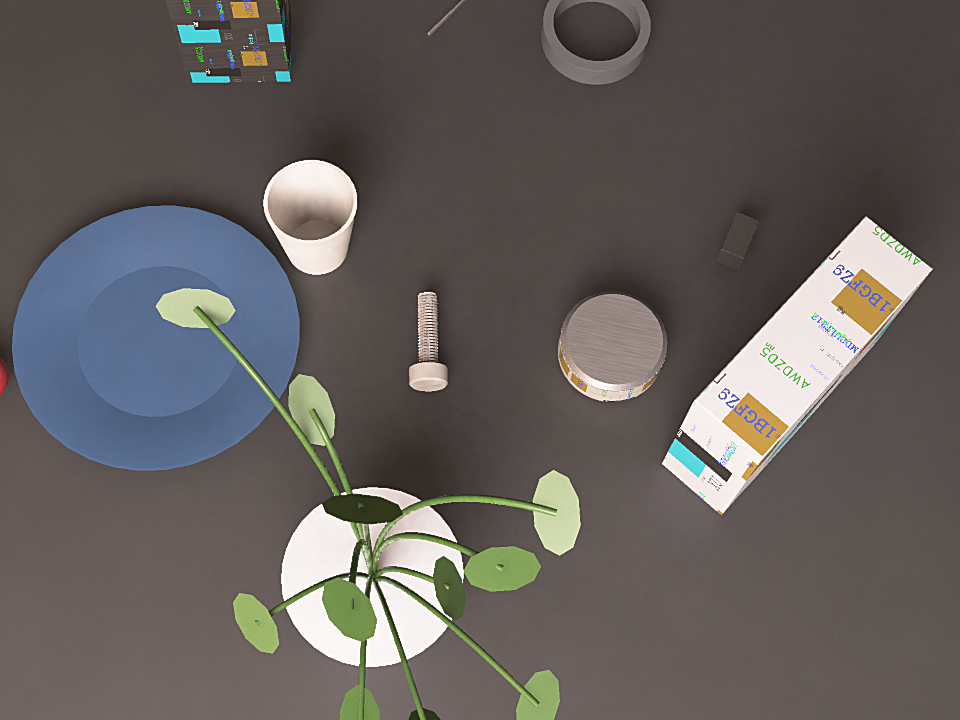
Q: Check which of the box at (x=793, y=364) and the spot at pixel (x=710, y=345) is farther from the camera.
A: the spot at pixel (x=710, y=345)
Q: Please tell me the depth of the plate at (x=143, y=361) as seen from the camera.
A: 1.21 m
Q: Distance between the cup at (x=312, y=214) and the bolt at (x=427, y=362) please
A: 0.17 m
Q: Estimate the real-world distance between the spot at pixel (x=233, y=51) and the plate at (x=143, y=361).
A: 0.27 m
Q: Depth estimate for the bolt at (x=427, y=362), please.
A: 1.20 m
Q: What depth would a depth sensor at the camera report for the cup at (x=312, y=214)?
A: 1.26 m
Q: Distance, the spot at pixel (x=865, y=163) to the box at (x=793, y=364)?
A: 0.31 m
